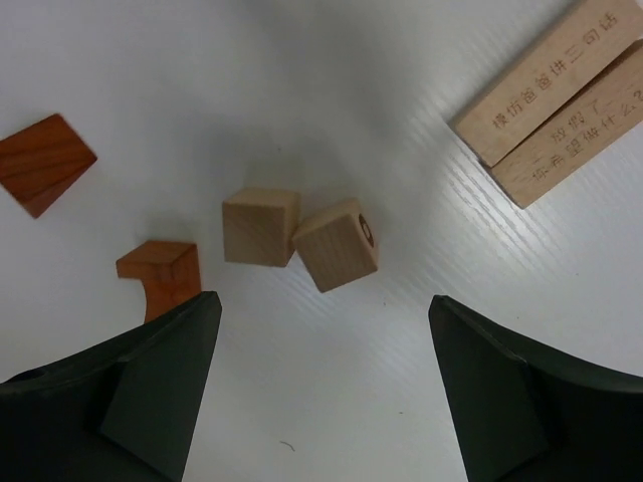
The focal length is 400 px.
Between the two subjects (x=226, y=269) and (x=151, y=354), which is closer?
(x=151, y=354)

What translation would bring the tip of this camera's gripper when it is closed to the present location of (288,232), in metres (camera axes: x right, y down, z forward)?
(-0.015, -0.028, 0.030)

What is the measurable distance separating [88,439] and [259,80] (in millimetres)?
158

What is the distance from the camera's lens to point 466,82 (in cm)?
17.1

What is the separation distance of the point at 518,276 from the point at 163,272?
177 mm

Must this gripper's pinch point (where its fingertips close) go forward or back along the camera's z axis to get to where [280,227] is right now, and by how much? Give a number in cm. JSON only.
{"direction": "forward", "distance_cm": 2.5}

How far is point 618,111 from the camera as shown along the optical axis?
6.14 inches

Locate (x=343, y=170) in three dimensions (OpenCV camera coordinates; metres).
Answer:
(0.007, -0.037, 0.191)

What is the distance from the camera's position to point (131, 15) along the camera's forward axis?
0.583 feet

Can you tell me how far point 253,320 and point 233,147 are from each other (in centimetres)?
9.8

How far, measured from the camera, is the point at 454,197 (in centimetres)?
18.9

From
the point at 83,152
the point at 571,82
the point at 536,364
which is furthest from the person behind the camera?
the point at 83,152

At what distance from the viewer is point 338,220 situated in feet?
0.556

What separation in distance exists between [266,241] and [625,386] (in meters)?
0.138

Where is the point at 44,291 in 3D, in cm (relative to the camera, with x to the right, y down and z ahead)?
(-17.4, 2.8, 24.0)

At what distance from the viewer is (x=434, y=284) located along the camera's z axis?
0.207 m

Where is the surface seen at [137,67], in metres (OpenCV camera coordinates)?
(-0.091, -0.085, 0.186)

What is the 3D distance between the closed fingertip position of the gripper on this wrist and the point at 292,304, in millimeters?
75

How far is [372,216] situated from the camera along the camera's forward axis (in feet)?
0.649

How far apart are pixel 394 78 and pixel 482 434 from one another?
14.3cm

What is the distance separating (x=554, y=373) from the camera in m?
0.074

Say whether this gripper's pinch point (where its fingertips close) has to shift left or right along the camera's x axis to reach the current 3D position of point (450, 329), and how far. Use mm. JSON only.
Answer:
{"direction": "right", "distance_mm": 41}

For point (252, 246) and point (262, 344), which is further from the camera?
point (262, 344)

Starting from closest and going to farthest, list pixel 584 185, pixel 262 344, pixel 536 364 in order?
pixel 536 364 → pixel 584 185 → pixel 262 344

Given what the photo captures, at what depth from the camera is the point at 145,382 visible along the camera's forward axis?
0.089m

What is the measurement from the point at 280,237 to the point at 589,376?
12.8cm

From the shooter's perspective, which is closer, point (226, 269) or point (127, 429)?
point (127, 429)
